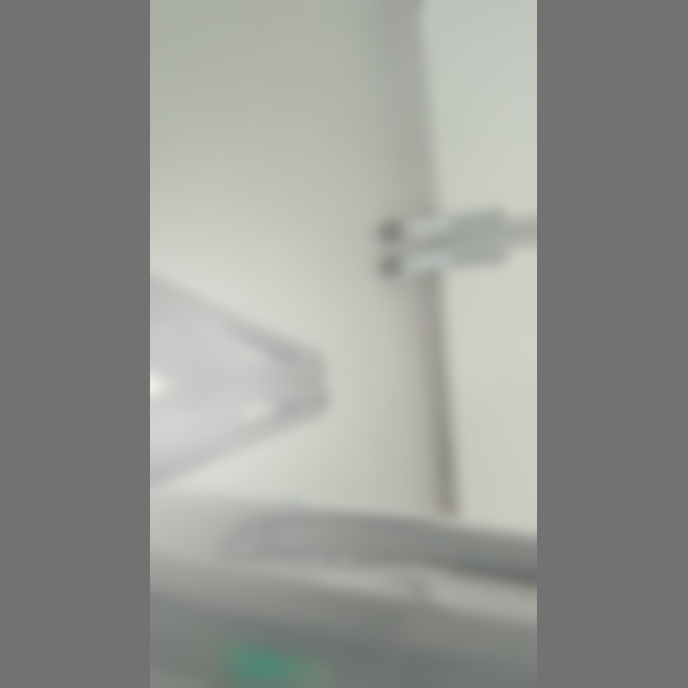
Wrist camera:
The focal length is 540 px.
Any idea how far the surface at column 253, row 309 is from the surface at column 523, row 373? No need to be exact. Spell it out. sixty-eight centimetres
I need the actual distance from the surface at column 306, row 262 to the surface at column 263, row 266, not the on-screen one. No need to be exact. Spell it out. eleven centimetres
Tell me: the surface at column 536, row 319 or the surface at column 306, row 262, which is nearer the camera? the surface at column 306, row 262
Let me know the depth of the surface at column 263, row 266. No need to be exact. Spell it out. eighty-seven centimetres
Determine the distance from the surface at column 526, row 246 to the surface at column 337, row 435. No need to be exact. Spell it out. fifty-nine centimetres
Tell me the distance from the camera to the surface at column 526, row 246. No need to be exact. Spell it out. one hundred twenty centimetres
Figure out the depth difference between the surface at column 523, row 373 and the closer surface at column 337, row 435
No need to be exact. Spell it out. eighteen centimetres
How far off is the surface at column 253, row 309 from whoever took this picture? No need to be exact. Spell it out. eighty-five centimetres
